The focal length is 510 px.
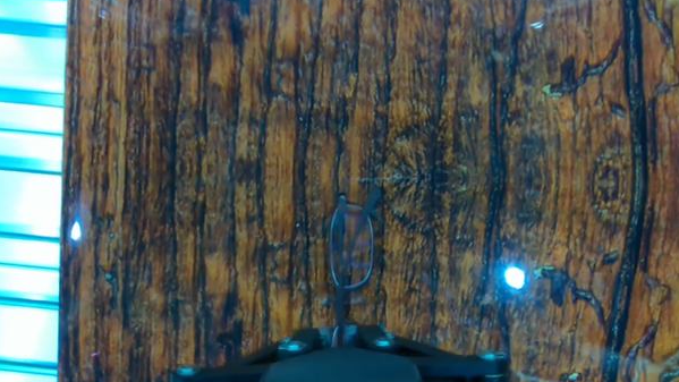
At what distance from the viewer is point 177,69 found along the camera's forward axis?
303 mm

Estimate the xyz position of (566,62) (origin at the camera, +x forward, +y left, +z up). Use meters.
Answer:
(0.298, -0.131, 0.074)

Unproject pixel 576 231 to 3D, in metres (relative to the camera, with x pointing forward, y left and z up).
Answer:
(0.298, -0.138, -0.024)

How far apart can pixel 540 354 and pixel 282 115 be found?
0.678 ft

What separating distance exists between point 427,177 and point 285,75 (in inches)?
4.05

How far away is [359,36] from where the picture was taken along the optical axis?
0.301 m

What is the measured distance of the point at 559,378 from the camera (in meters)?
0.299

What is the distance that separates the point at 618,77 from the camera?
0.976ft

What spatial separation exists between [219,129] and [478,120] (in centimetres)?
15.2

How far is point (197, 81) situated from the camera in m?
0.303

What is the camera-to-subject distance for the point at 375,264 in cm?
30.1

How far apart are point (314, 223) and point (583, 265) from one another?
6.26 inches

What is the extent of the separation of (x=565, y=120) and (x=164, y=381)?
0.281 metres

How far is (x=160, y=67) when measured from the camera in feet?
0.996

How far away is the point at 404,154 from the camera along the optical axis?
30.0 cm

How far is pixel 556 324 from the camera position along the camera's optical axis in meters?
0.299

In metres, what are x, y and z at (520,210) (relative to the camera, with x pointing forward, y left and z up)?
(0.299, -0.106, -0.011)

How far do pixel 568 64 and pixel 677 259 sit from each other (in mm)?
130
